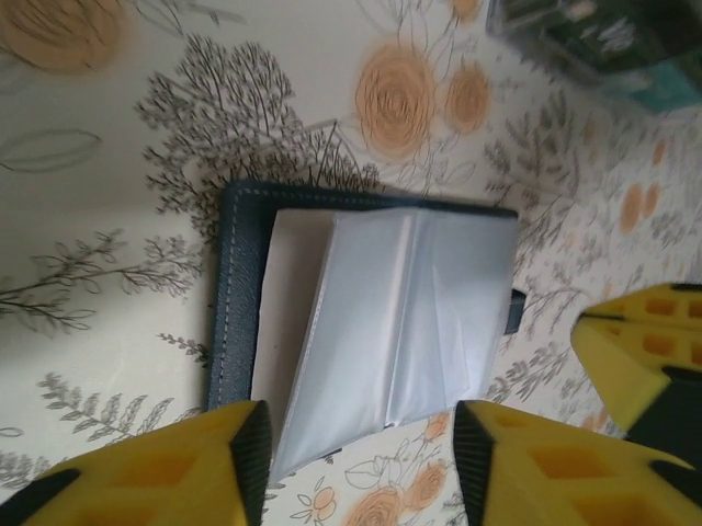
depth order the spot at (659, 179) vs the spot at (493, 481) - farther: The spot at (659, 179)
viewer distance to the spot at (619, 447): 7 cm
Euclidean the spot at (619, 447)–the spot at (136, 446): 8 cm
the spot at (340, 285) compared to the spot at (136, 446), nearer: The spot at (136, 446)
